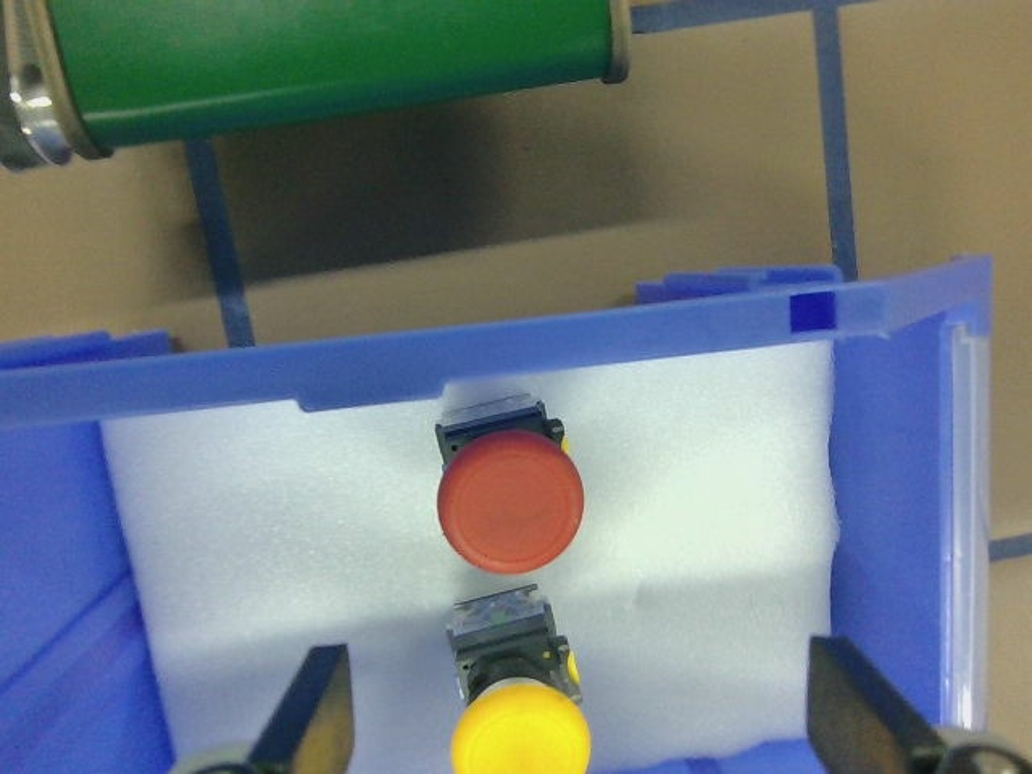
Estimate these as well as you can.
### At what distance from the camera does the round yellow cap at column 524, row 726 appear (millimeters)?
200mm.

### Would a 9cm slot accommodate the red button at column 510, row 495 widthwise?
Yes.

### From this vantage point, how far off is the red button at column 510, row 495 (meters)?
Approximately 0.192m.

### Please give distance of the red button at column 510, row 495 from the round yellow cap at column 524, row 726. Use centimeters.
I get 6.3cm.

